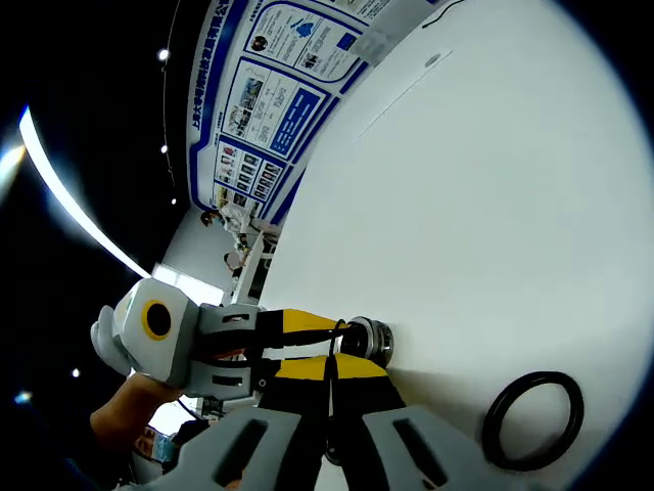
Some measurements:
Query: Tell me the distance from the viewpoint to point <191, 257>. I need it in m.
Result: ~3.675m.
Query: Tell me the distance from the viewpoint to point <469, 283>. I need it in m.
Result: ~0.100m.
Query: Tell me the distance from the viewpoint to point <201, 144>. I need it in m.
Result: ~2.460m.
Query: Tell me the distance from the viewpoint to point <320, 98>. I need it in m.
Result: ~1.819m.
